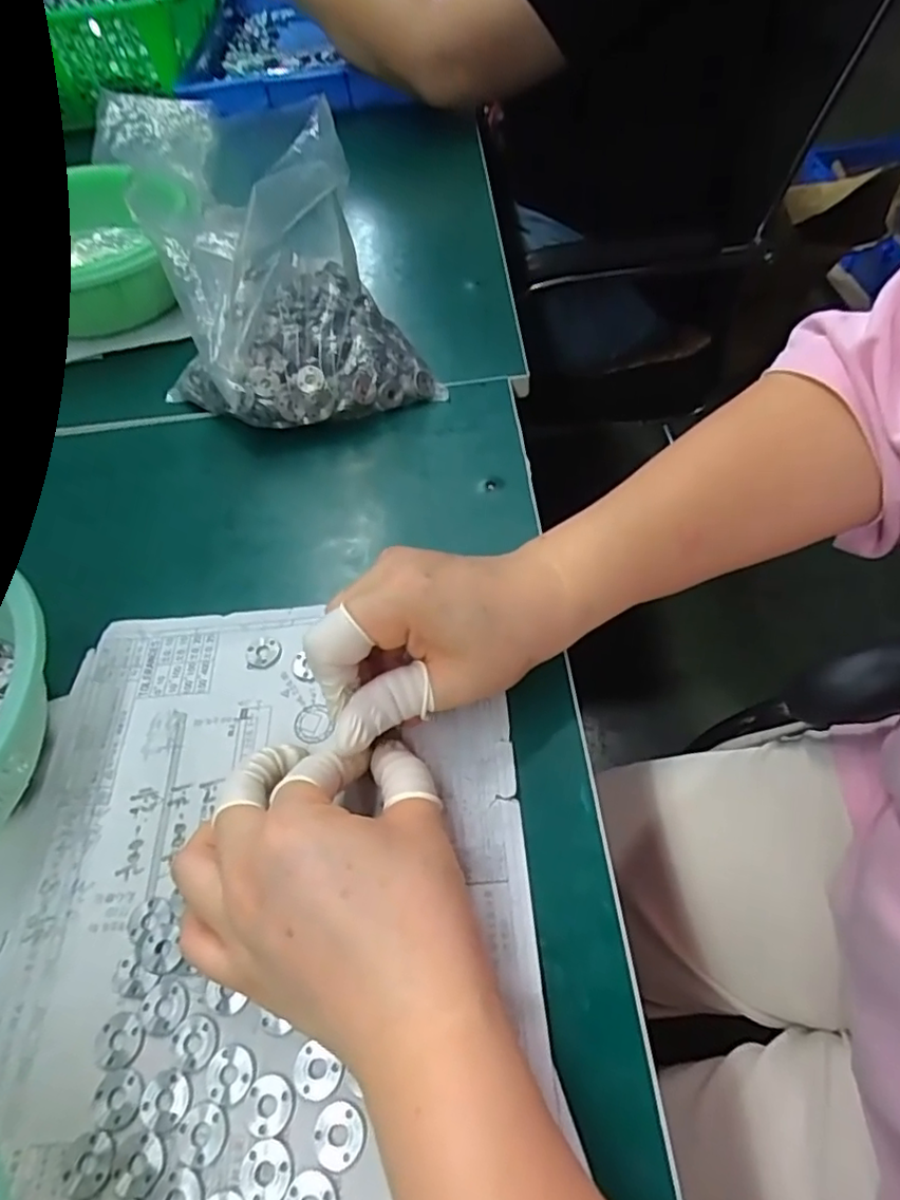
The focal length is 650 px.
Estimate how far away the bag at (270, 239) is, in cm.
40.9
